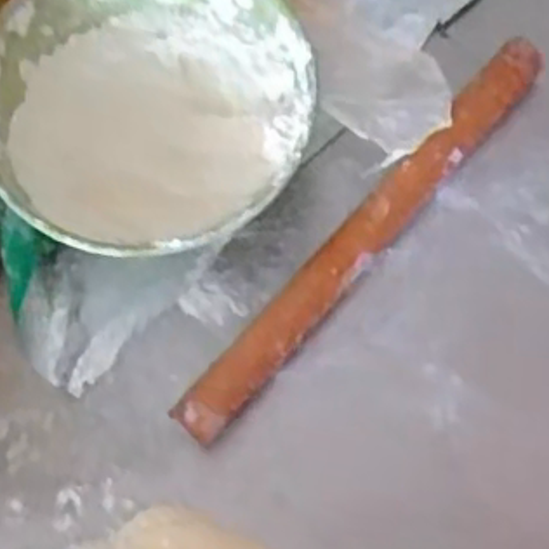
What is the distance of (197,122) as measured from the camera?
1.795 feet

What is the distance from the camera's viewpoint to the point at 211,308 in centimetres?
53.8

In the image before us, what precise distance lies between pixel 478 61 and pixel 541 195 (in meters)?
0.089

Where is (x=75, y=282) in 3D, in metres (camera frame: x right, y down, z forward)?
(-0.108, 0.004, 0.549)

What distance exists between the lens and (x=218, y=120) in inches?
21.47

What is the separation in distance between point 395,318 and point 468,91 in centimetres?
13.2

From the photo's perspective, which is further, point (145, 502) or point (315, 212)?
point (315, 212)

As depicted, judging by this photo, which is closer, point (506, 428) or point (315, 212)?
point (506, 428)

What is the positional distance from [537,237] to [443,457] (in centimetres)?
13.6

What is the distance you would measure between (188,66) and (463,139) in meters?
0.155

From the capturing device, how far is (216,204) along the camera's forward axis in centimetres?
51.4

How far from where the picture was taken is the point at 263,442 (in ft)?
1.650

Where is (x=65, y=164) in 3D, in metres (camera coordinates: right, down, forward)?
(-0.107, -0.056, 0.518)

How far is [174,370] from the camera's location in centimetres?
53.3

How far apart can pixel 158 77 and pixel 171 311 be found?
0.128 meters

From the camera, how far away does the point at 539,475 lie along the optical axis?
49.7 cm

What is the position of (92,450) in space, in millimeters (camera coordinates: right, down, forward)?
(-93, 91, 513)

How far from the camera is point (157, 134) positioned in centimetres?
54.3

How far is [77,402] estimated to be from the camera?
52.3cm

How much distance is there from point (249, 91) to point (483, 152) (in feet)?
0.440
